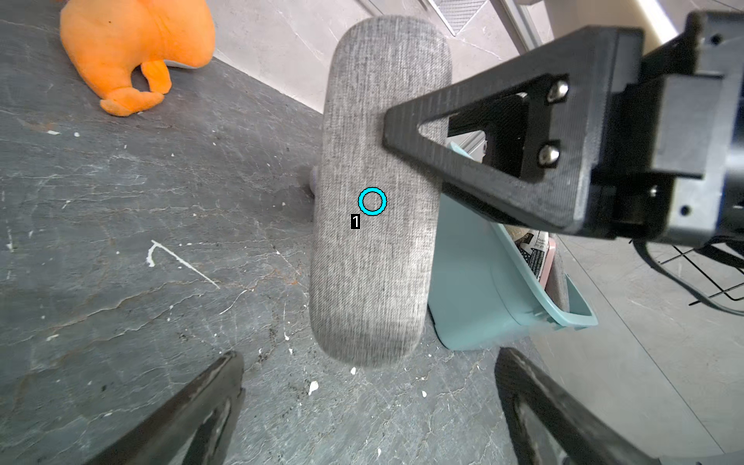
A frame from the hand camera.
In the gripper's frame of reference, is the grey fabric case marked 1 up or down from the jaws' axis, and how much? Up by 0.043 m.
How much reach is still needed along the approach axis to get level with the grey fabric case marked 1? ~0.047 m.
